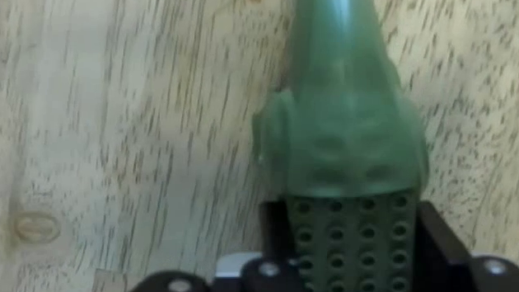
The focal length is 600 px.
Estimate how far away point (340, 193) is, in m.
0.148
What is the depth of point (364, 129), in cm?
14.7
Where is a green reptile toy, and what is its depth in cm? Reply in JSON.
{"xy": [338, 136], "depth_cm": 14.7}
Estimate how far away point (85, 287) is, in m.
0.214
